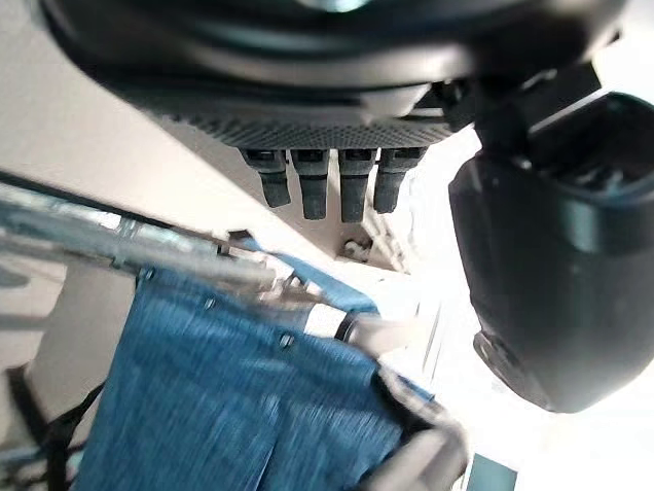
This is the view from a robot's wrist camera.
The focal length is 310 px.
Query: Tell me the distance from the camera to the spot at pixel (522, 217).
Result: Its depth is about 2.3 inches.
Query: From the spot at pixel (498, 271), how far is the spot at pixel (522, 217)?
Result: It's about 0.6 inches.
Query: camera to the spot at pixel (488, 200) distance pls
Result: 2.5 inches.
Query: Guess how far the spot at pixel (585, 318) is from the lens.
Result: It's roughly 2.3 inches from the lens.
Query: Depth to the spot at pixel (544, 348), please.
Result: Close to 2.7 inches.
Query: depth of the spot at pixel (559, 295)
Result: About 2.3 inches.
